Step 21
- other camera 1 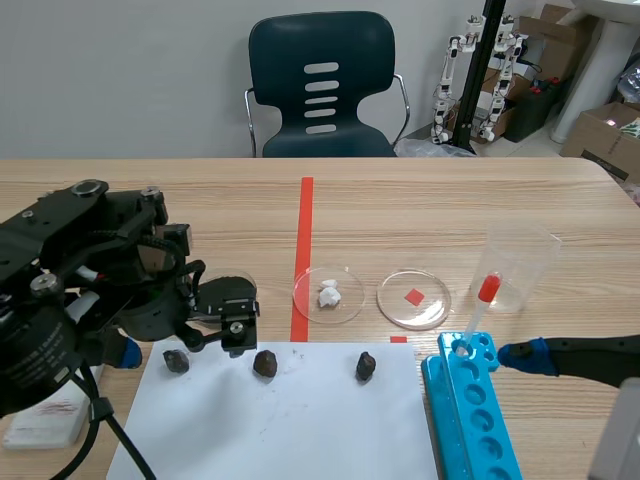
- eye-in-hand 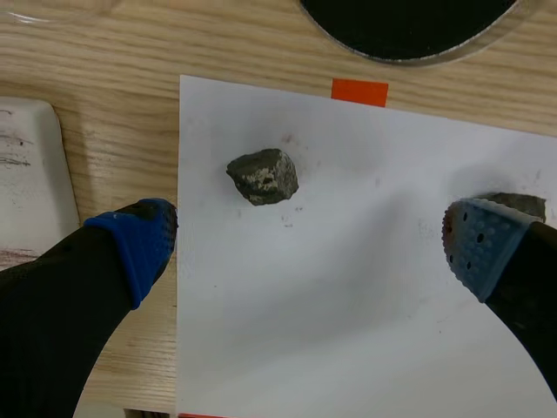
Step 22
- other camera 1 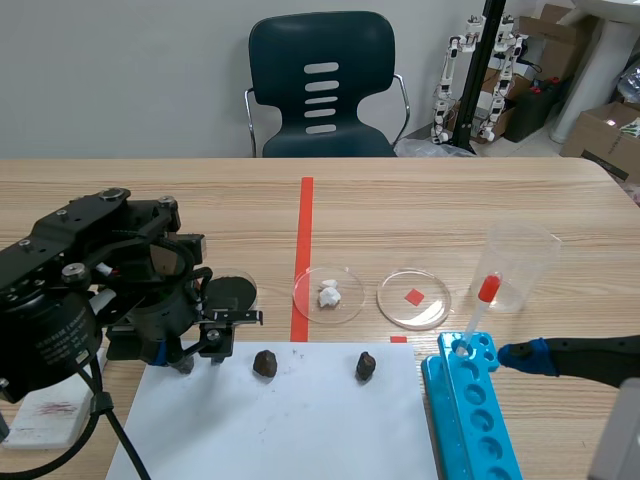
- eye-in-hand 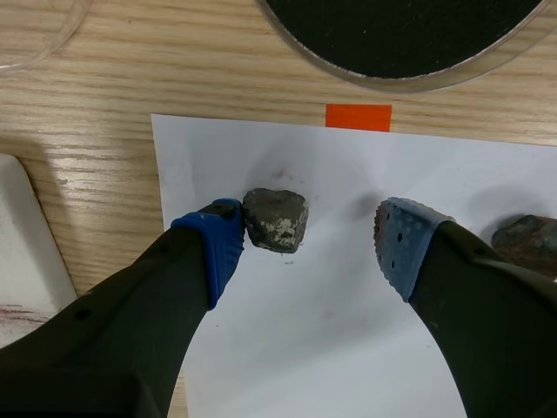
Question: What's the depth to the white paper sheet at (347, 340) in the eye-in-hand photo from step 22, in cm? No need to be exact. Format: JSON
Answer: {"estimate_cm": 16}

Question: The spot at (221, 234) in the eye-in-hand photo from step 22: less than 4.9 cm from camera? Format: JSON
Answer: {"estimate": false}

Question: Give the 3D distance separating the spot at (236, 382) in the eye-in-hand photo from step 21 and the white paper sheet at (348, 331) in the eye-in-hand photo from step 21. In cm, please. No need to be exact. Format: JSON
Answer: {"estimate_cm": 8}

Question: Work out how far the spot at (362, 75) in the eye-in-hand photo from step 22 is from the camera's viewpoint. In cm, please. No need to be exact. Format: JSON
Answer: {"estimate_cm": 10}

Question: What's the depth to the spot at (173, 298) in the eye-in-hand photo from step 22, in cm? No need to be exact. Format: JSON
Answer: {"estimate_cm": 9}

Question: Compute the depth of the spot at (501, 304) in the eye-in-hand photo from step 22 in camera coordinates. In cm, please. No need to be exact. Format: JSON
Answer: {"estimate_cm": 8}

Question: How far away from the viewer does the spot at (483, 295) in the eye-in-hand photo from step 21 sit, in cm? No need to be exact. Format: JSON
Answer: {"estimate_cm": 9}

